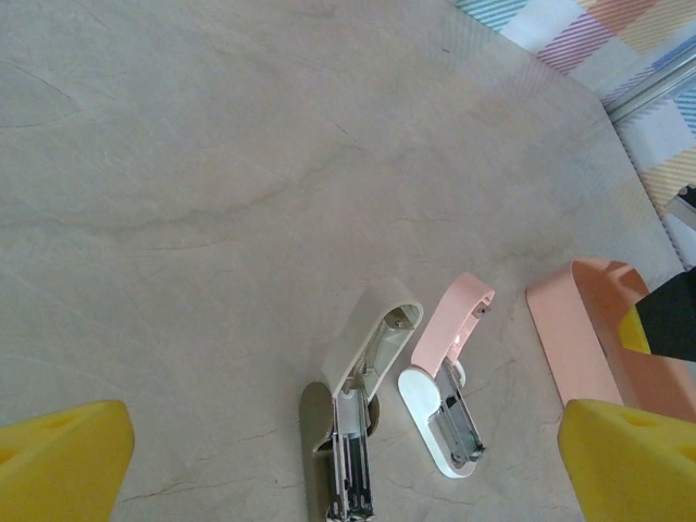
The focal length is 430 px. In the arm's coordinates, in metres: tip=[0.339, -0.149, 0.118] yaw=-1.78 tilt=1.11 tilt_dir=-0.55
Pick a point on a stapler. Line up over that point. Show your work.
Stapler: at (440, 397)
Going straight down, the gripper lands at: (197, 466)
Error right in the image ≈ 0.109 m
Error up in the image ≈ 0.035 m
Image right, in the arm's axes = (cos(yaw), sin(yaw)) = (cos(-1.78), sin(-1.78)) = (-0.208, -0.978)
Image up, in the arm's axes = (-sin(yaw), cos(yaw)) = (0.978, -0.208)
Move = error right × image right + error up × image up = 0.109 × (-0.208, -0.978) + 0.035 × (0.978, -0.208) = (0.012, -0.114) m
New position = tip + move = (0.339, -0.149) + (0.012, -0.114) = (0.351, -0.263) m
Length of the move = √(0.012² + (-0.114)²) = 0.115 m
Lined up before the move (within 0.02 m)? 0.115 ≥ 0.02, so no
